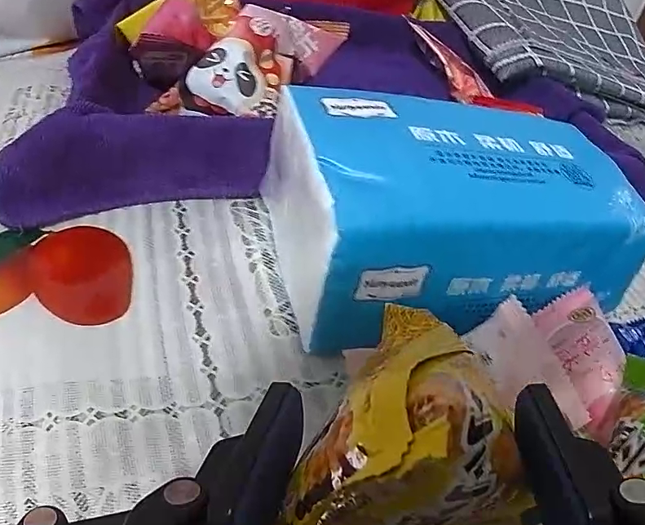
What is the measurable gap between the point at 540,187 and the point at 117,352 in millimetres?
155

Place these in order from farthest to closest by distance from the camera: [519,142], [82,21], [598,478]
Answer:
1. [82,21]
2. [519,142]
3. [598,478]

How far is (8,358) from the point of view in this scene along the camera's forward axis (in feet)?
0.463

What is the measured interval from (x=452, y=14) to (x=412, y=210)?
0.327m

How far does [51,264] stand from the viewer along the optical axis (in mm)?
173

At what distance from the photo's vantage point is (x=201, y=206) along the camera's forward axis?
0.212 metres

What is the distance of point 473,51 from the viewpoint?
37.9cm

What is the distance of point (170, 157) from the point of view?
19.9 cm

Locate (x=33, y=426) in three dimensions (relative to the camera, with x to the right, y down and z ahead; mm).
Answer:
(-89, 48, 127)

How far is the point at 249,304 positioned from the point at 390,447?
10.5 centimetres

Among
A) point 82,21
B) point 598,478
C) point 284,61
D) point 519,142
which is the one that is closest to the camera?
point 598,478

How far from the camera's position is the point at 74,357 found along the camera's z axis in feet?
0.485

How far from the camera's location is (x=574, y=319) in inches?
6.89

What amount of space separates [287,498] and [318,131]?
113 mm

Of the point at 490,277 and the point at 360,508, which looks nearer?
the point at 360,508

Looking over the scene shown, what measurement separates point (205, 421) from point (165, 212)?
0.097m

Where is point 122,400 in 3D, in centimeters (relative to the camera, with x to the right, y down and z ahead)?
(-6.2, 4.1, 14.2)

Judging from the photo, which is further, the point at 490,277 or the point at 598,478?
the point at 490,277

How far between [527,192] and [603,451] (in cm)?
10.6

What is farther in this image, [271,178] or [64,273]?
[271,178]

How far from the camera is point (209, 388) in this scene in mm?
152

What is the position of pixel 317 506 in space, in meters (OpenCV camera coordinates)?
(-0.002, 0.045, 0.086)

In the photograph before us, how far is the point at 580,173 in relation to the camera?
0.182 meters
